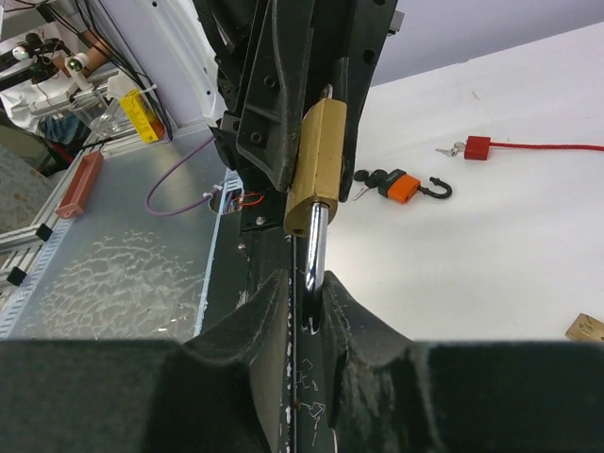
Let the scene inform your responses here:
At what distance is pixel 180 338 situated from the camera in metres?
0.470

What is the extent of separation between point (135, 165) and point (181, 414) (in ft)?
2.882

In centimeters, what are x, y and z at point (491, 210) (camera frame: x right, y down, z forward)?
(23.4, -2.5, 46.2)

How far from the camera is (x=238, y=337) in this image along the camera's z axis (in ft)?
0.258

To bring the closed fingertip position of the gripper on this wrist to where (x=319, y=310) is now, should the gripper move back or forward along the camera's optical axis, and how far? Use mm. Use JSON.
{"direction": "back", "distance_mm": 23}

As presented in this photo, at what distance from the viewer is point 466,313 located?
1.265 ft

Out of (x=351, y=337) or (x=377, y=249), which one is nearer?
(x=351, y=337)

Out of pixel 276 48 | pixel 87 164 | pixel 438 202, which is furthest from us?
pixel 87 164

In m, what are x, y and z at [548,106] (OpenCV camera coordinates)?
(0.370, -0.190, 0.555)

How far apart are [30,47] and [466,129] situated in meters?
1.316

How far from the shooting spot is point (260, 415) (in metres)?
0.063

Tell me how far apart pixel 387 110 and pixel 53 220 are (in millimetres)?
702

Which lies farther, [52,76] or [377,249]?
[52,76]

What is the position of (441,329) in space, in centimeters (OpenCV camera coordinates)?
(14.1, 10.3, 38.2)

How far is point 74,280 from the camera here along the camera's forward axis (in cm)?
61.2

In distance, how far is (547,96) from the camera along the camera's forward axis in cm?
57.0

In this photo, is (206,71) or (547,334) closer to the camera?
(547,334)

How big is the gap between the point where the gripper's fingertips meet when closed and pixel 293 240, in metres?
0.381

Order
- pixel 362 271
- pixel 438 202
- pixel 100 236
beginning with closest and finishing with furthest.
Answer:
pixel 362 271 < pixel 438 202 < pixel 100 236

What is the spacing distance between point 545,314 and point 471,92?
42.4 cm

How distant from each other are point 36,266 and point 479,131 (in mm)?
802

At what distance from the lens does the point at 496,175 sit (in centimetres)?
49.6

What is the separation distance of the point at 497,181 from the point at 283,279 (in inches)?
17.96

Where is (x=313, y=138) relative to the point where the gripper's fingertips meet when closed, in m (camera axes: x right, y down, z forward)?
(0.004, -0.052, -0.016)

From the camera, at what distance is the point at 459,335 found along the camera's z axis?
1.224 feet

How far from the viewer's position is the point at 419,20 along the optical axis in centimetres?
71.2

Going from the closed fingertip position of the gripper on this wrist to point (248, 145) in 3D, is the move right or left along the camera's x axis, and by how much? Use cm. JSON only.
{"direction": "left", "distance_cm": 3.0}
